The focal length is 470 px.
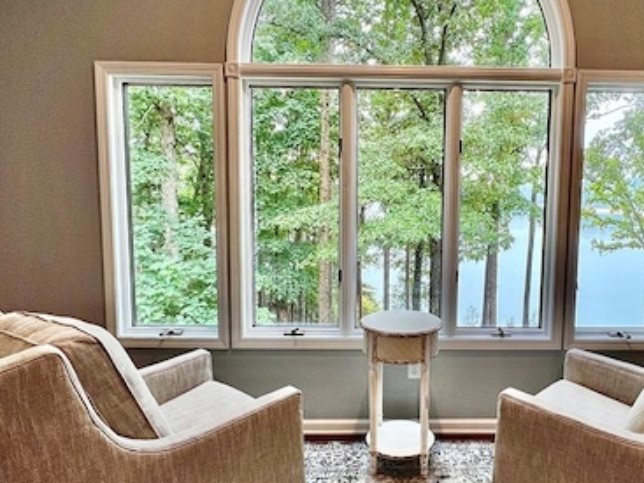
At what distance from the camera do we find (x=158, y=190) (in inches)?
109

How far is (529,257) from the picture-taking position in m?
2.50

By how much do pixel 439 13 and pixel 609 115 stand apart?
1.08m

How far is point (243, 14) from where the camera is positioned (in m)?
2.49

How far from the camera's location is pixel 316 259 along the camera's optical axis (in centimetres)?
270

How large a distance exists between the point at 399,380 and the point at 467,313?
1.75 ft

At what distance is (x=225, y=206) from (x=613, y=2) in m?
2.27

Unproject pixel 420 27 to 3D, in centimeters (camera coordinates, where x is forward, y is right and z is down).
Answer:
(249, 55, -116)

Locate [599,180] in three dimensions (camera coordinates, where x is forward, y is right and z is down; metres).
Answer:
(2.36, 1.53, -0.34)

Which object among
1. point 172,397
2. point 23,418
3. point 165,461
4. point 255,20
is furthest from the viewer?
point 255,20

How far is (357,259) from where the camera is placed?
104 inches

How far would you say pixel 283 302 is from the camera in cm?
276

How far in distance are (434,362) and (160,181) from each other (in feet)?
5.92

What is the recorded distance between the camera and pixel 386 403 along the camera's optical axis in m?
2.59

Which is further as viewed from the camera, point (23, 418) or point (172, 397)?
point (172, 397)

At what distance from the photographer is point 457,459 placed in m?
2.31

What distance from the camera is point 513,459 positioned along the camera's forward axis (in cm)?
165

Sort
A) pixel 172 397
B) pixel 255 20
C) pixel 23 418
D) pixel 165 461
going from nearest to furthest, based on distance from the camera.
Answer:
pixel 23 418 → pixel 165 461 → pixel 172 397 → pixel 255 20

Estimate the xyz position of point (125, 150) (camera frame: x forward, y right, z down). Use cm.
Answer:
(276, -102, -49)

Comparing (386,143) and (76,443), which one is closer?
(76,443)

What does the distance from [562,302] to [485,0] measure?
1698 mm

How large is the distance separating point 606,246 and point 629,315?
44 cm
